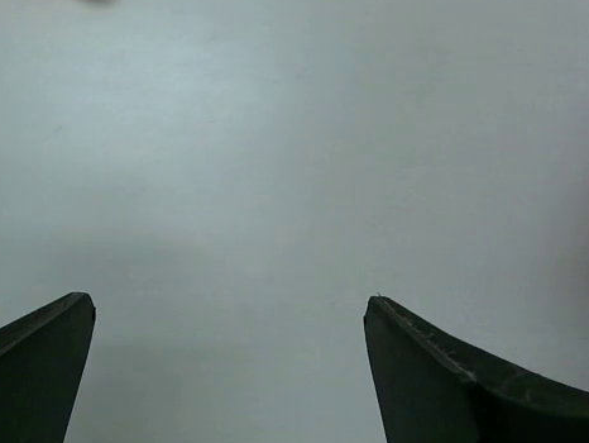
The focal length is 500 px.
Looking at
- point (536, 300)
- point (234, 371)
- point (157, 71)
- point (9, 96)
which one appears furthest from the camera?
point (536, 300)

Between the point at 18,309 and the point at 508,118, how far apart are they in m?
0.399

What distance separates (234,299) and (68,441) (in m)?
0.145

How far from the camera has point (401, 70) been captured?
39.1cm

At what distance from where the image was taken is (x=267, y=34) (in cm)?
35.2

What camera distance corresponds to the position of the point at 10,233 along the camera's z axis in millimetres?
293

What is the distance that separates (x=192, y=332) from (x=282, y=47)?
209 millimetres

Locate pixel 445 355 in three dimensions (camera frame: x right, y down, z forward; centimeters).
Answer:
(2.9, 2.6, 9.8)

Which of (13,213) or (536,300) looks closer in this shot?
(13,213)

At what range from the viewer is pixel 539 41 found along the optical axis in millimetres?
439

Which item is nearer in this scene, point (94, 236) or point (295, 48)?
point (94, 236)

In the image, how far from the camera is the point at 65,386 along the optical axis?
12.3 cm

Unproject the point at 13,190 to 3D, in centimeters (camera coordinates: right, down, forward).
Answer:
(-17.5, -2.0, 29.4)

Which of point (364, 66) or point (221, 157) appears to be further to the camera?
point (364, 66)

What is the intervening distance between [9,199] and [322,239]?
0.214 m

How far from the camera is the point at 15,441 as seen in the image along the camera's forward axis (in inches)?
3.75

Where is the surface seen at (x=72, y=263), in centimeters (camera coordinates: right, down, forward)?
(-14.3, 2.7, 30.7)

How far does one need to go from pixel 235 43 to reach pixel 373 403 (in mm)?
287

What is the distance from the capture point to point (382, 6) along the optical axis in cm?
38.4

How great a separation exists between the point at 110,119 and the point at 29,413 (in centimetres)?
24.7

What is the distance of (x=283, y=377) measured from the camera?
0.362m

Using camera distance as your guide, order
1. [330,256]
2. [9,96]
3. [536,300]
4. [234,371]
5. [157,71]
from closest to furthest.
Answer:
[9,96]
[157,71]
[234,371]
[330,256]
[536,300]

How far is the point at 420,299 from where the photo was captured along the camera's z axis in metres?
0.402
